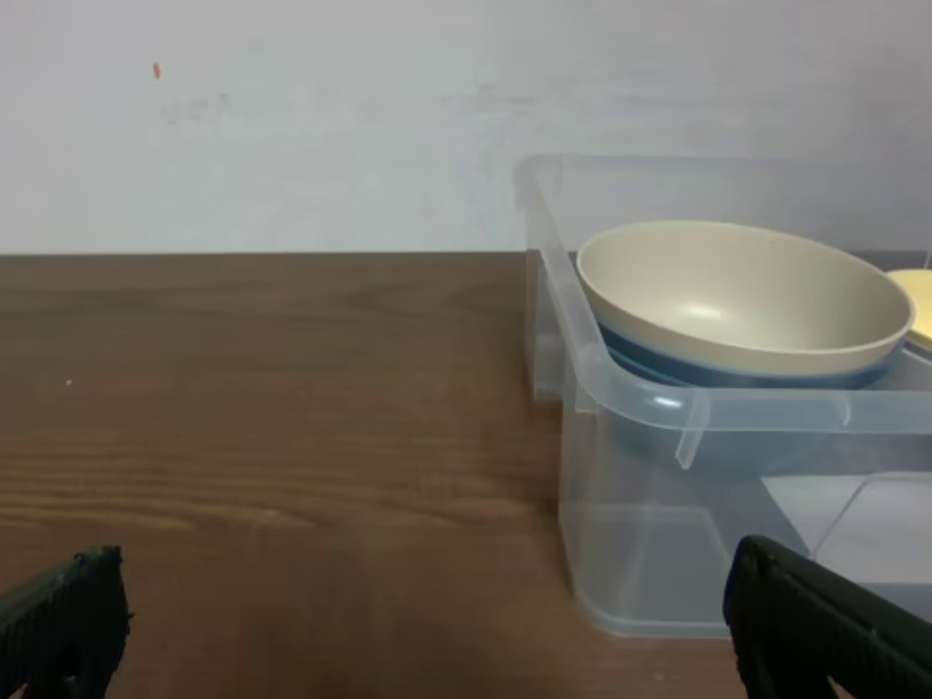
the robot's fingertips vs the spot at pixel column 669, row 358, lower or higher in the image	lower
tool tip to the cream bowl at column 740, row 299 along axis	12 inches
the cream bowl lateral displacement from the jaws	right by 8 inches
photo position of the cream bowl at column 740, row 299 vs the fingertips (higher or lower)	higher
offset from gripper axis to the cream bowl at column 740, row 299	right by 8 inches, down by 3 inches
